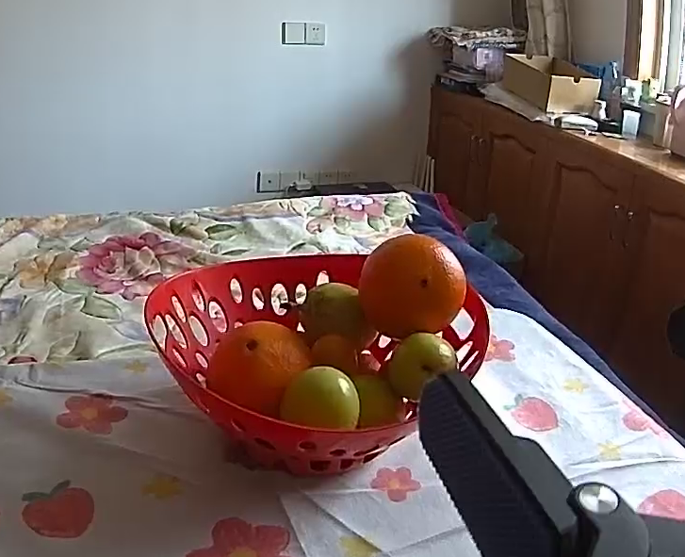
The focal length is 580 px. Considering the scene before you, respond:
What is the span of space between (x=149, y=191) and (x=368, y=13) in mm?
1141

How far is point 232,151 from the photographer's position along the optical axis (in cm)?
221.2

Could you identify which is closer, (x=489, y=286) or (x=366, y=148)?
(x=489, y=286)

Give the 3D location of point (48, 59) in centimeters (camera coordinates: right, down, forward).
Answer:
(-104.0, -79.1, 178.7)

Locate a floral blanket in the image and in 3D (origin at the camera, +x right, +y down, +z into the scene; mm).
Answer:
(106, 249), at (-541, -63, 1253)

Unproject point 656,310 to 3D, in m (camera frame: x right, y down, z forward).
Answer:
(0.879, 0.109, 1.433)

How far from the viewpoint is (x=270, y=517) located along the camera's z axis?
0.357 m

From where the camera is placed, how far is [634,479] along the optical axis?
0.406 metres

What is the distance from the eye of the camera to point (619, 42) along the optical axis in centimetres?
184.0

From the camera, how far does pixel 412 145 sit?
2485 millimetres

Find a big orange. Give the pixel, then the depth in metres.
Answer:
[412, 285], 0.402 metres

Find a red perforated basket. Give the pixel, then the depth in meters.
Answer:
[190, 333], 0.435 meters

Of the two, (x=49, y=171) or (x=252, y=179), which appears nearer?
(x=49, y=171)

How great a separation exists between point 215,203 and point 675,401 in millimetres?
1823

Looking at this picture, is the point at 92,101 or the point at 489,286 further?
the point at 92,101

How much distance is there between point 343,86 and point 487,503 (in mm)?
2308

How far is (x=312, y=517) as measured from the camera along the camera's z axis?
36.2cm

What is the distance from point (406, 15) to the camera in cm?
221.5

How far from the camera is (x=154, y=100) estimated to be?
2.009m

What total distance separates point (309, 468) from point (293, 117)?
2.024 metres
